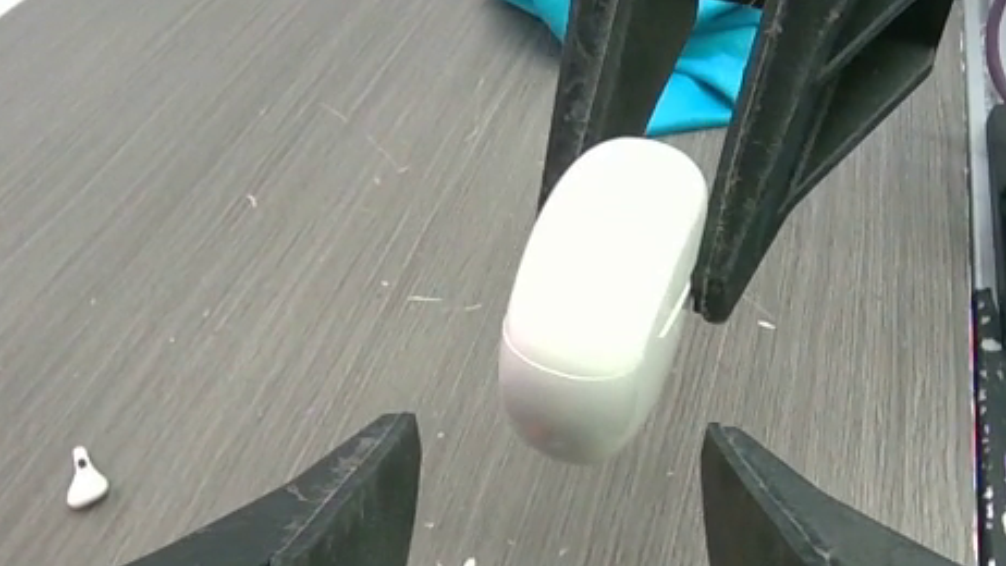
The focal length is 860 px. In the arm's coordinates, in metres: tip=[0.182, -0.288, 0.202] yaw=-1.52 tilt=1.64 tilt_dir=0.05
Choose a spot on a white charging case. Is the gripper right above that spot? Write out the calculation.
White charging case: at (599, 297)
Spot straight below the gripper: (555, 435)
Error right in the image: about 0.009 m
Error up in the image: about -0.012 m, ignoring height (the point only appears above the landing spot because of the viewpoint)
Image right, in the arm's axes = (cos(yaw), sin(yaw)) = (cos(-1.52), sin(-1.52)) = (0.051, -0.999)
Image up, in the arm's axes = (-sin(yaw), cos(yaw)) = (0.999, 0.051)
Move = error right * image right + error up * image up = 0.009 * (0.051, -0.999) + (-0.012) * (0.999, 0.051) = (-0.012, -0.010) m
New position = tip + move = (0.182, -0.288) + (-0.012, -0.010) = (0.170, -0.298) m
Length of the move = sqrt((-0.012)^2 + (-0.010)^2) = 0.016 m
Lined up (within 0.02 m)? 0.016 < 0.02, so yes
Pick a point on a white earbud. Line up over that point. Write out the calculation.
White earbud: at (86, 493)
Spot straight below the gripper: (555, 435)
Error right in the image: about -0.211 m
Error up in the image: about 0.106 m, ignoring height (the point only appears below the landing spot because of the viewpoint)
Image right, in the arm's axes = (cos(yaw), sin(yaw)) = (cos(-1.52), sin(-1.52)) = (0.051, -0.999)
Image up, in the arm's axes = (-sin(yaw), cos(yaw)) = (0.999, 0.051)
Move = error right * image right + error up * image up = -0.211 * (0.051, -0.999) + 0.106 * (0.999, 0.051) = (0.095, 0.216) m
New position = tip + move = (0.182, -0.288) + (0.095, 0.216) = (0.277, -0.072) m
Length of the move = sqrt(0.095^2 + 0.216^2) = 0.236 m
Lined up to begin with (within 0.02 m)? 0.236 >= 0.02, so no
